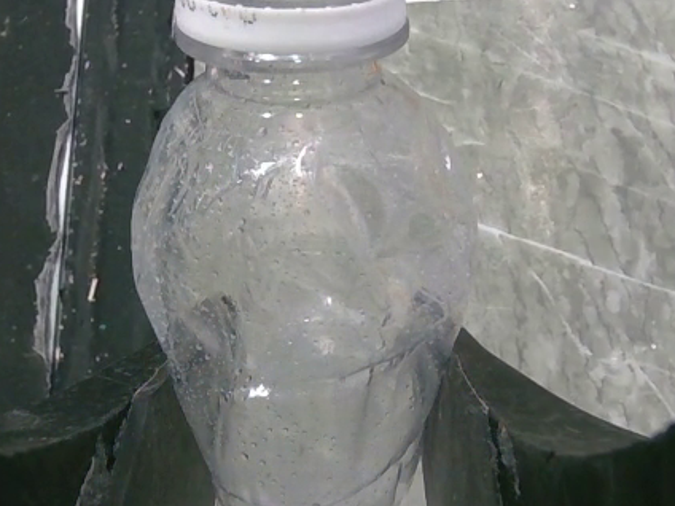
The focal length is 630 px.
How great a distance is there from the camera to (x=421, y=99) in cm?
30.6

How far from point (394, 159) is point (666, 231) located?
9.47 inches

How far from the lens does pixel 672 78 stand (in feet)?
0.948

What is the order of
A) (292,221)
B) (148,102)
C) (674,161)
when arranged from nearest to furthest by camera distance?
(292,221) → (674,161) → (148,102)

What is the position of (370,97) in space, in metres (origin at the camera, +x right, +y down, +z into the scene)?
(0.004, -0.021, 0.083)

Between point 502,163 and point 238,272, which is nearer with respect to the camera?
point 238,272

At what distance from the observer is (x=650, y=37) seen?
0.961 feet

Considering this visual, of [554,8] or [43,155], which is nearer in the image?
[554,8]

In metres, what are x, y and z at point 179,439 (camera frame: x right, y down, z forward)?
(-0.025, 0.030, 0.100)

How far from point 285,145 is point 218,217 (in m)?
0.013

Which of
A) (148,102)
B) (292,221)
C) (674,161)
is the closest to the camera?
(292,221)

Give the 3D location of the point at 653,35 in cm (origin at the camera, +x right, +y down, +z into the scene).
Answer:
(15.1, -10.4, 29.3)

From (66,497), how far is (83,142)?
0.980ft

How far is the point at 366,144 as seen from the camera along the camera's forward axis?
8.4 cm

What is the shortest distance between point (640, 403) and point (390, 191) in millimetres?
238

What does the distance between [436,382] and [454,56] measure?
23.9 cm

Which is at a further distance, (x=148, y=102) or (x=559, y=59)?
(x=148, y=102)

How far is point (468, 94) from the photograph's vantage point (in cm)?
30.3

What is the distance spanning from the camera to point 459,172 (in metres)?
0.298

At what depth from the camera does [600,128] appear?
29.1cm

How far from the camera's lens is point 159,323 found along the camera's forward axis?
9.1 centimetres

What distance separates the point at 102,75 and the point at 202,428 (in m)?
0.285

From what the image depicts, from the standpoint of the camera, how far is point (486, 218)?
11.58 inches
